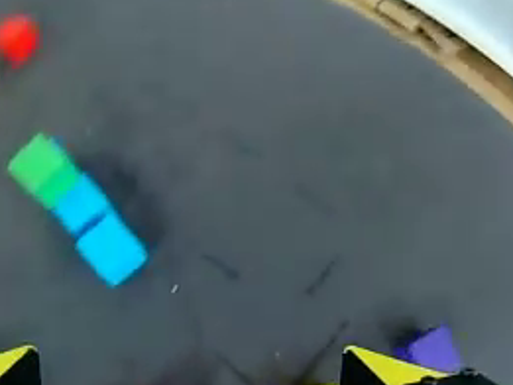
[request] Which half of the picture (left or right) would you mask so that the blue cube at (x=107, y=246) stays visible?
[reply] Right
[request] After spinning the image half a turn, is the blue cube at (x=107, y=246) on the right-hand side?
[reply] Yes
